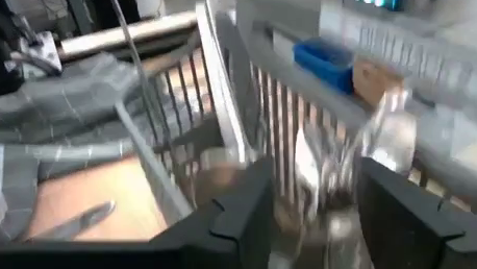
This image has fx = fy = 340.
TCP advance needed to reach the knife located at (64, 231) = 0.15 m.
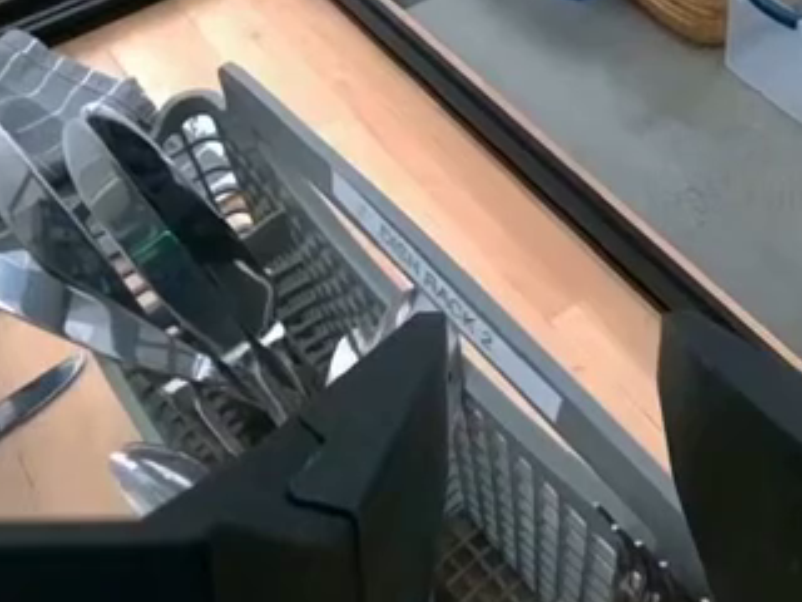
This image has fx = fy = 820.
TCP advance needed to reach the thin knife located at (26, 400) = 0.28 m.
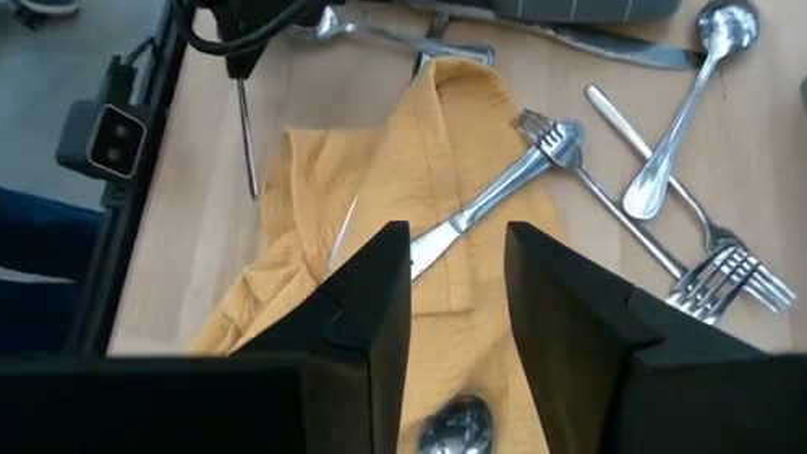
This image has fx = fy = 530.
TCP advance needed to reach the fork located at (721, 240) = 0.18 m.
